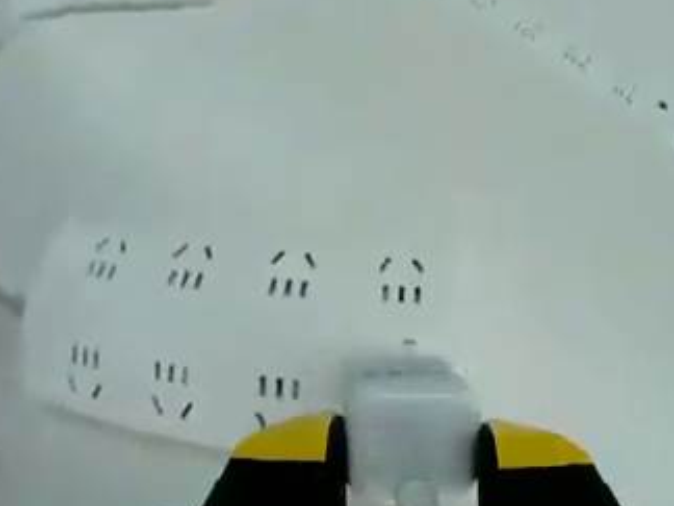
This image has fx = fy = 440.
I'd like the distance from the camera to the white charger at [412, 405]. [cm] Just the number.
10.6
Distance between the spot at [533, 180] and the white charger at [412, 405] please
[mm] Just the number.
162
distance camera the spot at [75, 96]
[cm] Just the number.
26.2
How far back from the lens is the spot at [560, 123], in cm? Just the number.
23.2
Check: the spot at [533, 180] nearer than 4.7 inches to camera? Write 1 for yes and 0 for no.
0
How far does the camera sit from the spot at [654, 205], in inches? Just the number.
8.2
